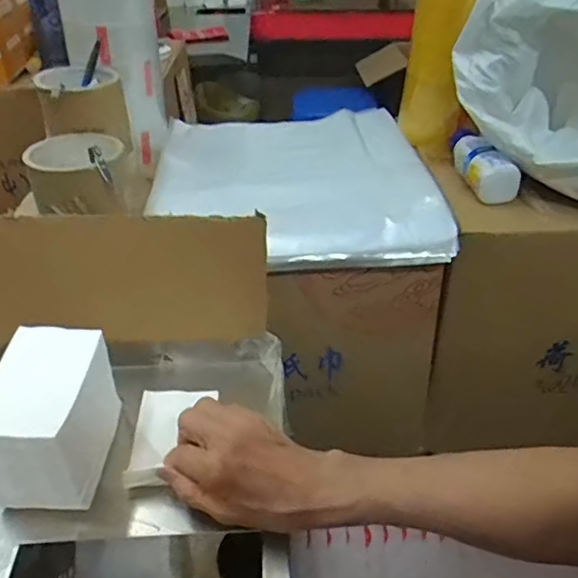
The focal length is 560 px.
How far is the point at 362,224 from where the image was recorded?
0.622 meters

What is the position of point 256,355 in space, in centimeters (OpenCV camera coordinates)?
(-3.1, 6.4, 54.4)

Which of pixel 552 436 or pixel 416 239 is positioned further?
pixel 552 436

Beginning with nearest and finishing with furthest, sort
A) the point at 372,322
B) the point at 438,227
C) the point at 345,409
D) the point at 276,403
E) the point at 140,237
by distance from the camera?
the point at 140,237, the point at 276,403, the point at 438,227, the point at 372,322, the point at 345,409

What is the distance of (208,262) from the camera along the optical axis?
485mm

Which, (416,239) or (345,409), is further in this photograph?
(345,409)

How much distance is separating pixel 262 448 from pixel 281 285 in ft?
0.861

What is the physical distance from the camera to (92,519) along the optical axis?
0.424 m

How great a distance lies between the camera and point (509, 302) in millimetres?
664

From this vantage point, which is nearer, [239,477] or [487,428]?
[239,477]

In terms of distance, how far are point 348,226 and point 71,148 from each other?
1.009 ft

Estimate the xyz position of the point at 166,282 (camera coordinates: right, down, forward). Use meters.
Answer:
(-0.107, -0.005, 0.493)

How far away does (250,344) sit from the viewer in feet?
1.753

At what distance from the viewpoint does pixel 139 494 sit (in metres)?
0.442

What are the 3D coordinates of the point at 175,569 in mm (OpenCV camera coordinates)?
(-104, 257, 517)

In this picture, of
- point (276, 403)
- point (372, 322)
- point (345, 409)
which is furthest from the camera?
point (345, 409)

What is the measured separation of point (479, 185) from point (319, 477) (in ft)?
1.315

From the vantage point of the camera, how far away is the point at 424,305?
66.3 cm

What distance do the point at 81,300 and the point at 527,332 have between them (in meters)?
0.515

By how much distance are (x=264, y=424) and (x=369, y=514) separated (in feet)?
0.314

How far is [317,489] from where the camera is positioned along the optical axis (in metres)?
0.391

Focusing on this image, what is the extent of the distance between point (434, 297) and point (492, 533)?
0.311 m

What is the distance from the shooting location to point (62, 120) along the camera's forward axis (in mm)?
624
